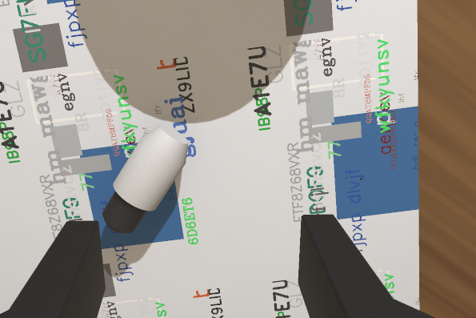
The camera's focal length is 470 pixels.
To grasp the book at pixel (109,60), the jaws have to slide left.
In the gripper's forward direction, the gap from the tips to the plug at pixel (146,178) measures 4.7 cm.
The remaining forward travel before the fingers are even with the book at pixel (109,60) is 6.7 cm.
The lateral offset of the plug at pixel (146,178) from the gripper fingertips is 1.8 cm left.
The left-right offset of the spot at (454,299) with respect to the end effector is 11.7 cm right.
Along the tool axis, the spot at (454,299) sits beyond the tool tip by 7.9 cm.
